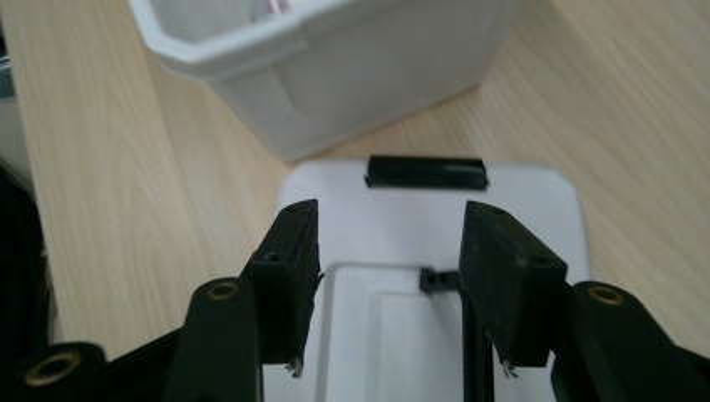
pixel (662, 86) distance from lens (millimeters) ... 246
pixel (548, 49) vs pixel (82, 37) farther ... pixel (82, 37)
which nearer pixel (77, 314) or pixel (79, 136) ... pixel (77, 314)
